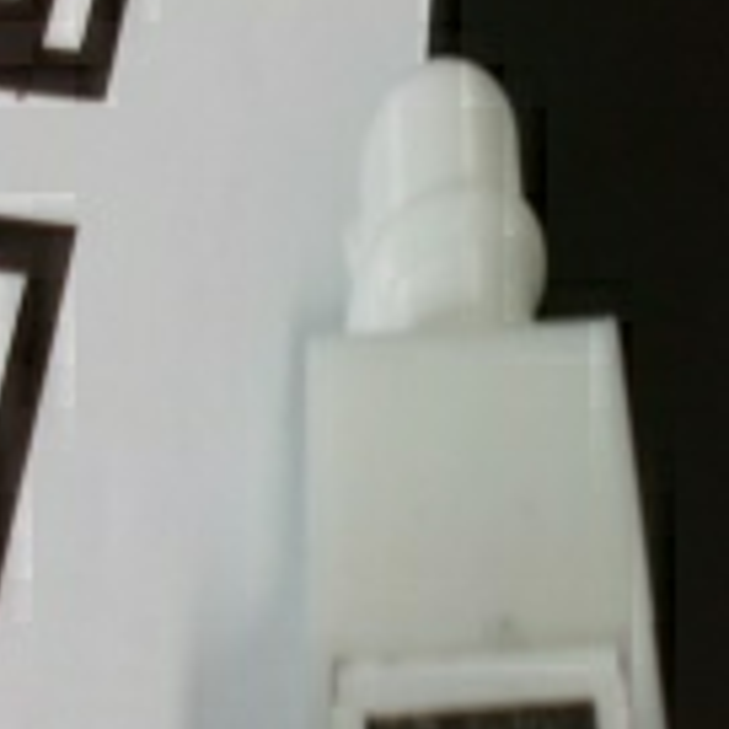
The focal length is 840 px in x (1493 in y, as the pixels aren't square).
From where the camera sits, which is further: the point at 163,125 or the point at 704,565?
the point at 163,125

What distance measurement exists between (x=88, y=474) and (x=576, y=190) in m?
0.074

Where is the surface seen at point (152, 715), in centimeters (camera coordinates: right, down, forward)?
(-2.6, 2.4, 10.6)

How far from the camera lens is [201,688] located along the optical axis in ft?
0.349

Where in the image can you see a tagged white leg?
(474, 469)

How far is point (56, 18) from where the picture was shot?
0.481 ft

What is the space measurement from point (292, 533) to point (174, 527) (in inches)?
0.62

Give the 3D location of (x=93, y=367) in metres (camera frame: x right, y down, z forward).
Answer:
(-0.038, 0.000, 0.123)

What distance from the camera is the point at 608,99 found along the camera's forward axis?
0.434ft

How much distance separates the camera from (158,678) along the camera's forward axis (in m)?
0.107

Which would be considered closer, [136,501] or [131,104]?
[136,501]

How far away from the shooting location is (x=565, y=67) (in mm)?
135

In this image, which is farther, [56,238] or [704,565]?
[56,238]

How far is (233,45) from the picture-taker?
0.142m

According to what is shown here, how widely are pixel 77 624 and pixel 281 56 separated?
0.060 m

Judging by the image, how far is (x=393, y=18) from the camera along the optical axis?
141 mm

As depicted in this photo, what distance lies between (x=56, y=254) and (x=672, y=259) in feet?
0.299

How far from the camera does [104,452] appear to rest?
119 mm
